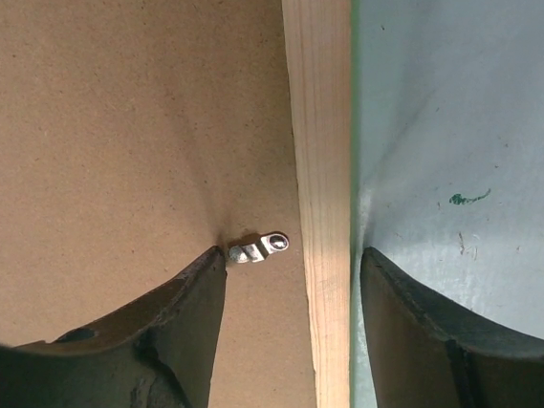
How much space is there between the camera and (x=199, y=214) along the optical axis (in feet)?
0.484

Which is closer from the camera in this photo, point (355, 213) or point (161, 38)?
point (161, 38)

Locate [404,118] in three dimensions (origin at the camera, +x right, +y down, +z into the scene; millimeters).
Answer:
(38, -24, 116)

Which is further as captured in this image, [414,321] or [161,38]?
[161,38]

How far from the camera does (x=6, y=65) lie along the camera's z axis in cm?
13.0

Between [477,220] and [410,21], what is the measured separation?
66mm

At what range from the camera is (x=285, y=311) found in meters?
0.166

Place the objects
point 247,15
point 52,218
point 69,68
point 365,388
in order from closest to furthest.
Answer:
point 247,15 → point 69,68 → point 52,218 → point 365,388

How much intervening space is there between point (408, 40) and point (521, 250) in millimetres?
80

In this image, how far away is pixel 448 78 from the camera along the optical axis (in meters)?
0.107

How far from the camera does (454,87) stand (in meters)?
0.108

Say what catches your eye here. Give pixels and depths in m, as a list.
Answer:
- board [79, 122]: 0.136 m
- small metal clip [259, 247]: 0.149 m

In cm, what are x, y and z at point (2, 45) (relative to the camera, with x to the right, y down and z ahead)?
(-8.0, -4.7, 12.7)

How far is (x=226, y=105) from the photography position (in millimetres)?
122

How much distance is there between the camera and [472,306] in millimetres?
151

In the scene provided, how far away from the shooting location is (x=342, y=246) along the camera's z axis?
13.9 cm

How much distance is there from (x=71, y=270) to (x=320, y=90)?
13.7 cm

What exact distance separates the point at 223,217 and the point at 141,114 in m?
0.043
